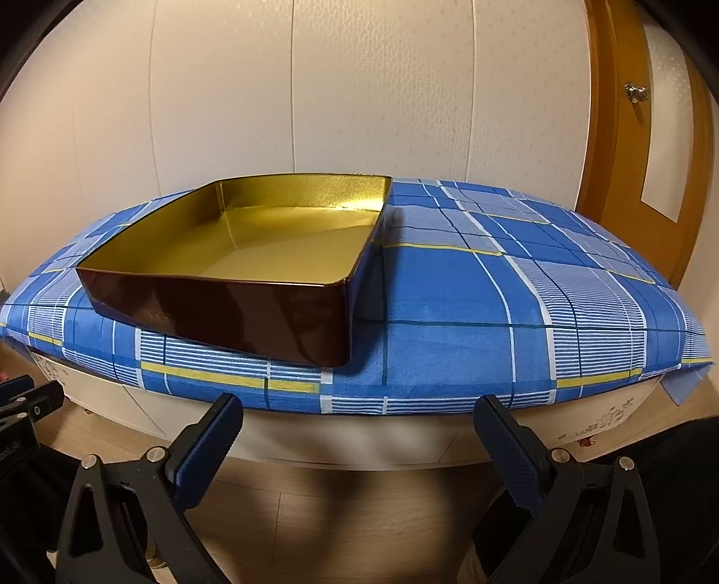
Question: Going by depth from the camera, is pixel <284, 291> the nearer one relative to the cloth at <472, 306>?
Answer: Yes.

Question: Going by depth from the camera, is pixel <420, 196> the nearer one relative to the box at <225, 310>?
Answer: No.

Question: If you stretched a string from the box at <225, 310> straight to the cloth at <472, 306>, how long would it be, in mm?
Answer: ~177 mm.

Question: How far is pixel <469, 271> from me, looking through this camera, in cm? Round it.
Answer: ~25 cm.

